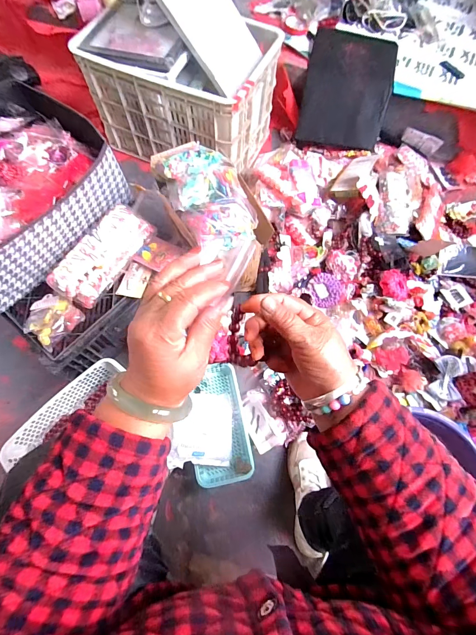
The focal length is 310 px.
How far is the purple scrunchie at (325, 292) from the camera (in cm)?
89.3
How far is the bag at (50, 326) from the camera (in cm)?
63.0
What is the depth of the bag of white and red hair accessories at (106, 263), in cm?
66.4
